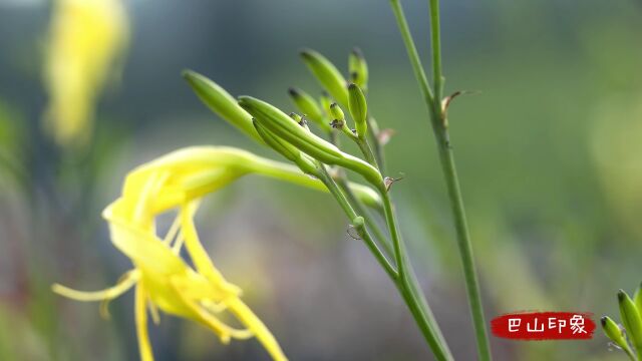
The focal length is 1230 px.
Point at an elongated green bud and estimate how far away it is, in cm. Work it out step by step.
Location: (307, 139)
Edge pixels: (239, 99), (384, 187)
Apparent span = √((384 − 239)² + (187 − 99)²) = 170 px
Actual span ≈ 5.2 cm
Distance = focal length × actual span / apparent span = 1230 × 5.2 / 170 = 37.6 cm
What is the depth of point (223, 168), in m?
0.459
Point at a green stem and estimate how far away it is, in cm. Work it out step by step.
Location: (352, 218)
Edge pixels: (321, 165), (395, 278)
Apparent span = √((395 − 321)² + (278 − 165)²) = 135 px
Actual span ≈ 4.2 cm
Distance = focal length × actual span / apparent span = 1230 × 4.2 / 135 = 38.3 cm
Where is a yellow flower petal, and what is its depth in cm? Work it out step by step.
Location: (102, 293)
Edge pixels: (53, 291), (137, 280)
Apparent span = √((137 − 53)² + (291 − 280)²) = 85 px
Actual span ≈ 3.2 cm
Distance = focal length × actual span / apparent span = 1230 × 3.2 / 85 = 46.3 cm
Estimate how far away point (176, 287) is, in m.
0.445
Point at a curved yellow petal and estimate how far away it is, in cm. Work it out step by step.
Location: (202, 254)
Edge pixels: (180, 211), (235, 294)
Apparent span = √((235 − 180)² + (294 − 211)²) = 100 px
Actual span ≈ 3.8 cm
Distance = focal length × actual span / apparent span = 1230 × 3.8 / 100 = 46.7 cm
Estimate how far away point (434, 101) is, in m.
0.406
